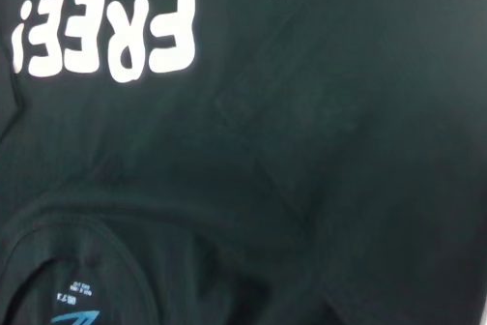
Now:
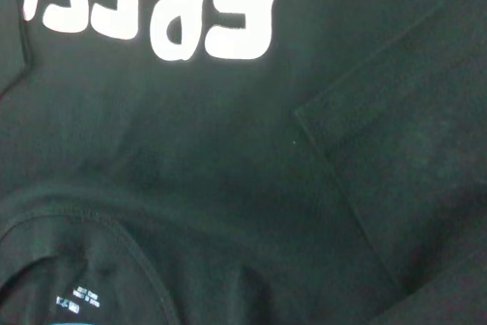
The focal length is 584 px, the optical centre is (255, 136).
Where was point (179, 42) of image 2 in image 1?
[130, 66]
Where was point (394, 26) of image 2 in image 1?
[277, 23]
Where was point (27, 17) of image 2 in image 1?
[16, 71]
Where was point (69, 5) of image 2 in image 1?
[46, 54]
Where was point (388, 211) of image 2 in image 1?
[289, 164]
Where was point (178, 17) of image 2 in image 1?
[127, 47]
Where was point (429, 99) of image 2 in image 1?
[306, 73]
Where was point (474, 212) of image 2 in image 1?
[346, 151]
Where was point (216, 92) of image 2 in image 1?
[160, 99]
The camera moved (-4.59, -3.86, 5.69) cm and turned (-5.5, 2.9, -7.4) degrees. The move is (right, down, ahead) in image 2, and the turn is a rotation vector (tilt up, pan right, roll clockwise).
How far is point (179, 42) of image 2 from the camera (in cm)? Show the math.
In image 1: (130, 66)
Lens distortion: small
With the camera's turn undone = (130, 66) rotated by (5.5, -2.9, 7.4) degrees = (110, -11)
Parallax in x = 110 - 179 = -69 px
Pixels from centre = 110 - 255 = -145 px
Depth = (focal length * move right - pixels from centre * move ahead) / parallax = (584 * (-4.59) - (-145) * 5.69) / (-69) = (-2680.56 - (-825.05)) / (-69) = -1855.51 / (-69) = 26.9 cm
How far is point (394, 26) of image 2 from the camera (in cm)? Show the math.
In image 1: (277, 23)
Lens distortion: small
With the camera's turn undone = (277, 23) rotated by (5.5, -2.9, 7.4) degrees = (266, -34)
Parallax in x = 266 - 394 = -128 px
Pixels from centre = 266 - 255 = 11 px
Depth = (focal length * move right - pixels from centre * move ahead) / parallax = (584 * (-4.59) - 11 * 5.69) / (-128) = (-2680.56 - 62.59) / (-128) = -2743.15 / (-128) = 21.4 cm
